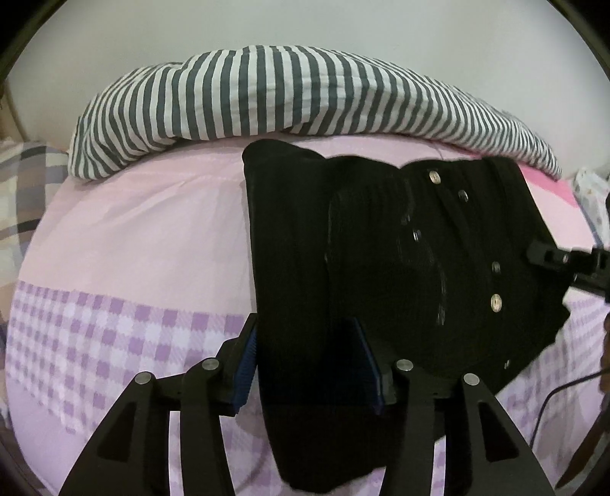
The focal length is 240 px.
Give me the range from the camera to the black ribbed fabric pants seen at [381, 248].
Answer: It's 14.0 centimeters away.
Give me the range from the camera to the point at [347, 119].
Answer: It's 22.0 centimeters away.
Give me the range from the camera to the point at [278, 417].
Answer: It's 10.0 centimeters away.
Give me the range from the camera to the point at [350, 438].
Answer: It's 9.2 centimeters away.
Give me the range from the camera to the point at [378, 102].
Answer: It's 20.6 centimeters away.
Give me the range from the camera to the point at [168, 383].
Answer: It's 6.7 centimeters away.
